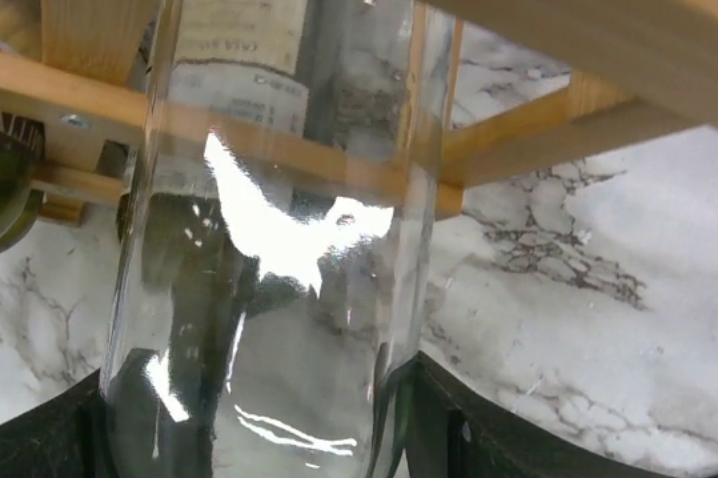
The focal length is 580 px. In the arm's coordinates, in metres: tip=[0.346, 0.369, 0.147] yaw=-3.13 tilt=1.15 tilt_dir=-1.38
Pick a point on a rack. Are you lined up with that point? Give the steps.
Rack: pixel (696, 44)
Where the gripper would land if lowered straight down: (277, 361)
Gap right in the picture: about 0.086 m
Gap up in the picture: about 0.032 m
Picture right, in the arm's axes = (cos(yaw), sin(yaw)) = (cos(-3.13), sin(-3.13)) = (-1.000, -0.012)
Picture up, in the arm's axes = (-sin(yaw), cos(yaw)) = (0.012, -1.000)
Move = gap right * picture right + gap up * picture up = 0.086 * (-1.000, -0.012) + 0.032 * (0.012, -1.000) = (-0.086, -0.033) m
Goal = tip + move = (0.346, 0.369) + (-0.086, -0.033) = (0.260, 0.336) m
Distance to move = sqrt((-0.086)^2 + (-0.033)^2) = 0.092 m
Lined up (within 0.02 m)? 0.092 >= 0.02, so no
